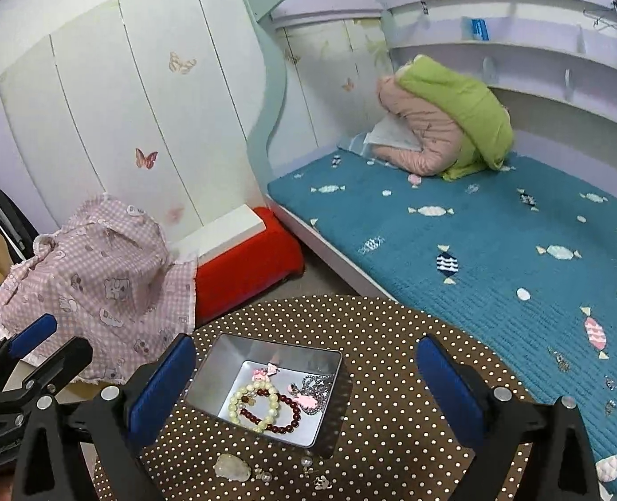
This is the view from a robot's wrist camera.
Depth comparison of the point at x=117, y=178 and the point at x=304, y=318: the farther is the point at x=117, y=178.
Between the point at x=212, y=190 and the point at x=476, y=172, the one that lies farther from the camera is the point at x=212, y=190.
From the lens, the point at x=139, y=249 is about 101.1 centimeters away.
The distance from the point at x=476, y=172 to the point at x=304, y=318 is 116.0 centimeters.
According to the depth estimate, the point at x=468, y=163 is 103.9 centimeters from the camera.
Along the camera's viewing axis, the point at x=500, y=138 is 91.6 centimeters out.
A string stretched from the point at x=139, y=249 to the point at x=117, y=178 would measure 45.8 centimeters.
